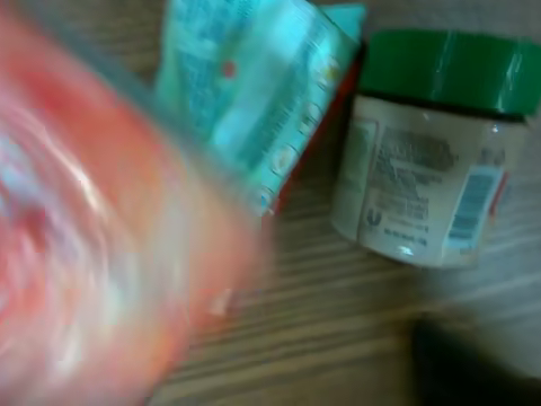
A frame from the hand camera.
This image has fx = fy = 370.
- alignment offset from the gripper axis to the pale teal plastic packet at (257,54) (cm; positive means left and down): (0.1, -6.3)
- jaw tip to the jar at (453,84) distance (cm): 10.0
- forward reach from the fingertips to the pale teal plastic packet (cm): 6.6
